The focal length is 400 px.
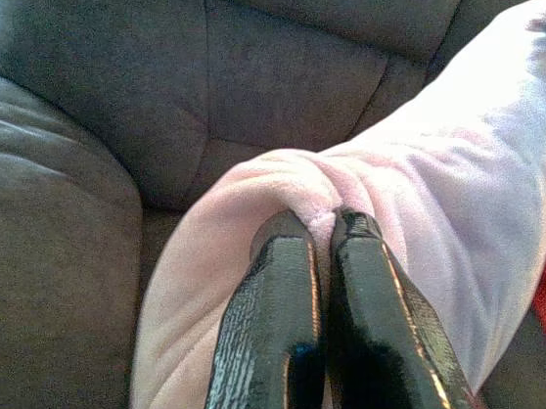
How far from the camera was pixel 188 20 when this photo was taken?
0.509 meters

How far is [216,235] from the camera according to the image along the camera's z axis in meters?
0.118

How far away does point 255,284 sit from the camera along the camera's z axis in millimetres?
66

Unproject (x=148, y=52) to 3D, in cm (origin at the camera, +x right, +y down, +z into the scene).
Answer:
(-15.7, -19.2, 49.7)

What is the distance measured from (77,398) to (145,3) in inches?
17.16

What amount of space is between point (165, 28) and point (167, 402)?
0.498 m

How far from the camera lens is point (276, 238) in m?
0.077

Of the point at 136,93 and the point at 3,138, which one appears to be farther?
the point at 136,93

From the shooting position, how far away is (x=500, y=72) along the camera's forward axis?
0.888ft

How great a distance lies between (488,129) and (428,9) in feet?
1.553

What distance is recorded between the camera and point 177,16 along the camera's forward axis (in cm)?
50.2

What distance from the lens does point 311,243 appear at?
0.253 ft

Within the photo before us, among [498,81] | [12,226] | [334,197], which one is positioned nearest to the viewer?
[334,197]

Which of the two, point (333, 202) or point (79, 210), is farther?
point (79, 210)

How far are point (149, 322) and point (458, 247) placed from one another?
0.407 ft

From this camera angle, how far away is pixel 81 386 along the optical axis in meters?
0.305

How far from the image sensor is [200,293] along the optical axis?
118mm

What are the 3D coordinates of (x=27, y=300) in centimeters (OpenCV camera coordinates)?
(-18.7, 7.4, 30.7)

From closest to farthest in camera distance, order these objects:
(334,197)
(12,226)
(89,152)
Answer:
1. (334,197)
2. (12,226)
3. (89,152)

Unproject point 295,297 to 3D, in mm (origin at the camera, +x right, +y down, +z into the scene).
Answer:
(3, 15, 62)

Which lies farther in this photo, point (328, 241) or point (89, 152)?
point (89, 152)

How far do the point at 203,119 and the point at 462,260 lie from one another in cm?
45.2

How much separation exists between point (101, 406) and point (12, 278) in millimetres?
121
